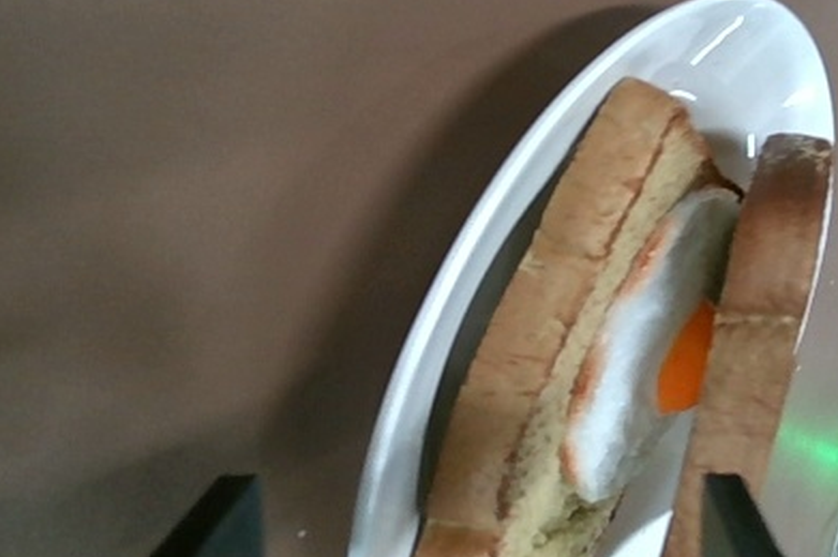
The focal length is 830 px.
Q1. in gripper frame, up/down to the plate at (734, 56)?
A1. 3.6 in up

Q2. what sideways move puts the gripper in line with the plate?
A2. 2.5 in to the right

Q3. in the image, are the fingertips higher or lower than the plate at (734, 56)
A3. lower

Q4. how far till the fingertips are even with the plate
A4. approximately 2.7 in

